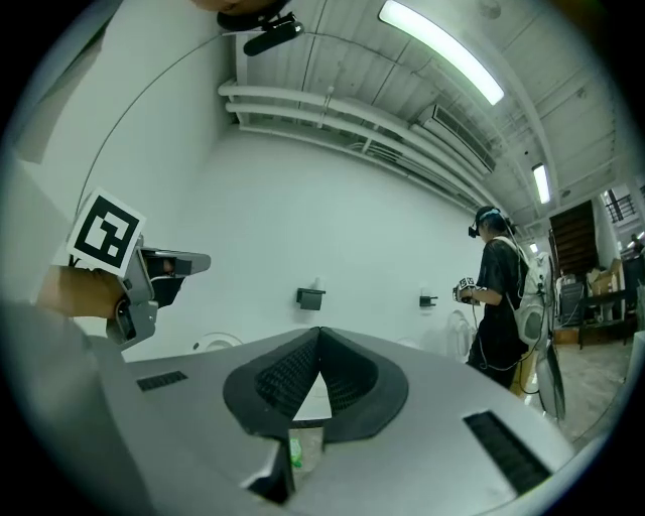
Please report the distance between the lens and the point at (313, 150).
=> ~125.7 cm.
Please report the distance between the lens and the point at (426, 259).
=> ~134.2 cm.
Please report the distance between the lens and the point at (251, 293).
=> ~91.8 cm.
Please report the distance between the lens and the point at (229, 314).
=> ~85.5 cm.
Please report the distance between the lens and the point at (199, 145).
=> ~82.1 cm.
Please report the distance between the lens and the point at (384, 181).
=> ~139.1 cm.
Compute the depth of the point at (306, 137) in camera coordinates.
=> ~116.7 cm.
